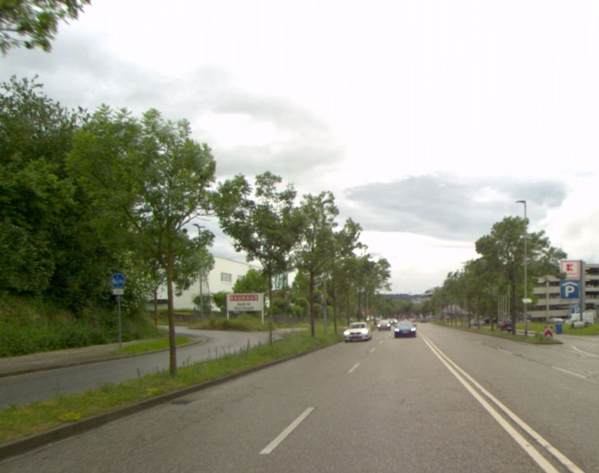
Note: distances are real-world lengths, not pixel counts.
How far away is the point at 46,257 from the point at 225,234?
7797 millimetres

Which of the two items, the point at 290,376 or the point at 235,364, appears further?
the point at 235,364

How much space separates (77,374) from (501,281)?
115ft

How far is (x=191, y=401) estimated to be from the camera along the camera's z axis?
11.1 meters

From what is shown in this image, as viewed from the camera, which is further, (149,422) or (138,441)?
(149,422)

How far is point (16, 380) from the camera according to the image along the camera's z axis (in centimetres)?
1378

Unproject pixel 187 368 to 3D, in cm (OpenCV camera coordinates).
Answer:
(-320, 397, 1488)

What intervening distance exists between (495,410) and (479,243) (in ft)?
105

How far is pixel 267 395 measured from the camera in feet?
36.4

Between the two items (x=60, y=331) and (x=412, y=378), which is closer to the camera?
(x=412, y=378)

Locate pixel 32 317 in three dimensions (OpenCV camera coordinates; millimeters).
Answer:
(-10542, 3552, 22201)

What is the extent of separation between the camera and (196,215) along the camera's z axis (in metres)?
14.2

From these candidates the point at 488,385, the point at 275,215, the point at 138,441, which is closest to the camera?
the point at 138,441

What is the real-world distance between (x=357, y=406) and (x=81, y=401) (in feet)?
17.8

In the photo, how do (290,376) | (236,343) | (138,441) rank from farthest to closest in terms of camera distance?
1. (236,343)
2. (290,376)
3. (138,441)

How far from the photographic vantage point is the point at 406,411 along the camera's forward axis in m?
8.14

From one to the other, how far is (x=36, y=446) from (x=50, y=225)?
1949 centimetres

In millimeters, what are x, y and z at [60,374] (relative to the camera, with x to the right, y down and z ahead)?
(-6627, 4068, 15088)

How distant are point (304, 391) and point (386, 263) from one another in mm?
49068

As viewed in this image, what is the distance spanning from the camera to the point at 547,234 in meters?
37.6

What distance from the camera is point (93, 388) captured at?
12.4 meters

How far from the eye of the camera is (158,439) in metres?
7.54

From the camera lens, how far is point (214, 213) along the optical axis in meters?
14.0
